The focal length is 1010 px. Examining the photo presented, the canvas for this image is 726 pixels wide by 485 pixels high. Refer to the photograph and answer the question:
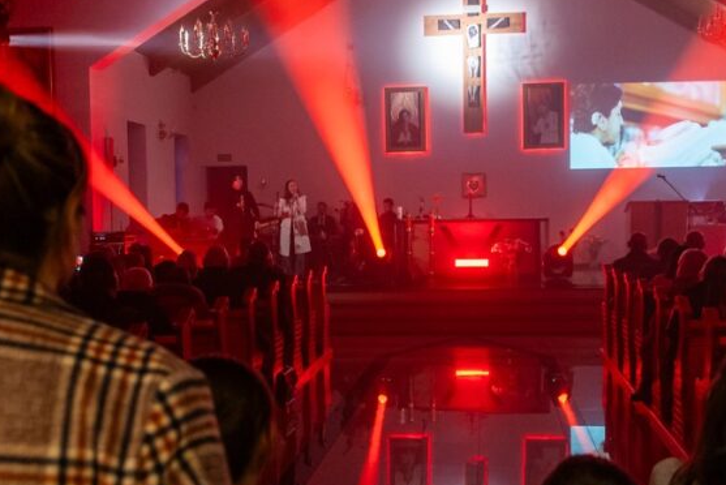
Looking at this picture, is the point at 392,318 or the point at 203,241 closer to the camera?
the point at 392,318

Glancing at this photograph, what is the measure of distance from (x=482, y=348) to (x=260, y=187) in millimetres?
7561

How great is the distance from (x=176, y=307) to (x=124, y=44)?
5.48 m

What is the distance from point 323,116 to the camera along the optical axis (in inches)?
640

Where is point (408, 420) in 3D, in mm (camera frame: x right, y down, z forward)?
(307, 1194, 6747)

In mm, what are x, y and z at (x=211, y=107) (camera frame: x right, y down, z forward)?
(-2491, -2226, 16647)

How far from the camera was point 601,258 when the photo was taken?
15759 mm

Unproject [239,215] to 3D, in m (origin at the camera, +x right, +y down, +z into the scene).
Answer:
(-1.93, -0.42, 15.74)

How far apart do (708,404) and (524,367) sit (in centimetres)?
748

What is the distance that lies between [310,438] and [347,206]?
9.38m

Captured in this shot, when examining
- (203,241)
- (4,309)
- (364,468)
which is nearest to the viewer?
(4,309)

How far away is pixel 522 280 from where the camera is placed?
14206 millimetres

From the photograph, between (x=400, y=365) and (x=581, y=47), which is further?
(x=581, y=47)

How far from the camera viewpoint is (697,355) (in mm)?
5533

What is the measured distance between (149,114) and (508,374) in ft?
25.9

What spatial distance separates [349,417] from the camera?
6.96 meters

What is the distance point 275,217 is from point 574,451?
9.64m

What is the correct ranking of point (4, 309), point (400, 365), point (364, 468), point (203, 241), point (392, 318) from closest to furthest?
point (4, 309) < point (364, 468) < point (400, 365) < point (392, 318) < point (203, 241)

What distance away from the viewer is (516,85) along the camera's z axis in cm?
1595

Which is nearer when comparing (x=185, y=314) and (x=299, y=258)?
(x=185, y=314)

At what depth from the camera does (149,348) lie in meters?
1.03

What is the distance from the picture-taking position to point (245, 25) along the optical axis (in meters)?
15.3

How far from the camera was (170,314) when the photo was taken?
648cm
